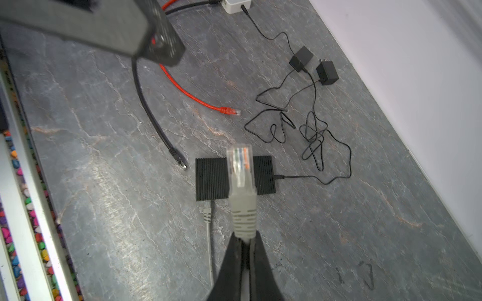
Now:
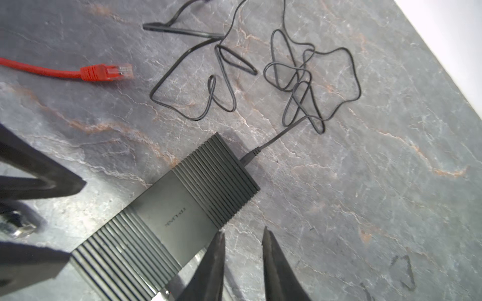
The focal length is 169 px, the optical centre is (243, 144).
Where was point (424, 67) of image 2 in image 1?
[396, 150]
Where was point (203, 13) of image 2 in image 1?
[273, 94]
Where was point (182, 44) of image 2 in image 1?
[262, 106]
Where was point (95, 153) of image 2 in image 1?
[215, 144]
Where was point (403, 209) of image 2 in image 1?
[371, 233]
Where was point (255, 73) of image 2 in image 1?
[294, 127]
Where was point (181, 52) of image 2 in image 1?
[261, 109]
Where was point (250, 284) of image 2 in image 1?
[272, 237]
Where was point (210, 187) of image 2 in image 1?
[266, 174]
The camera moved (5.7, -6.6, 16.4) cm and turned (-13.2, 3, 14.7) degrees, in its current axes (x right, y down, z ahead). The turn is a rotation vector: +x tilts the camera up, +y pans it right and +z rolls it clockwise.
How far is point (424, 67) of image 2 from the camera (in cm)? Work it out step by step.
Match in image 1: (396, 150)
Lens distortion: small
With the camera's turn undone = (396, 150) rotated by (13.2, -3, -14.7) degrees = (379, 73)
Shift in x = 379 − 424 = -45 px
Pixels from centre = 379 − 243 = 136 px
Depth = (focal length × move right − pixels from centre × move ahead) ÷ shift = (169 × 5.7 − 136 × 16.4) ÷ (-45) = (963.3 − 2230.4) ÷ (-45) = -1267.1 ÷ (-45) = 28.2 cm
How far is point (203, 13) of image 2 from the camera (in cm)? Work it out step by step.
Match in image 1: (273, 94)
Lens distortion: small, but non-square pixels can throw off triangulation
Depth by eye ≈ 19.5 cm
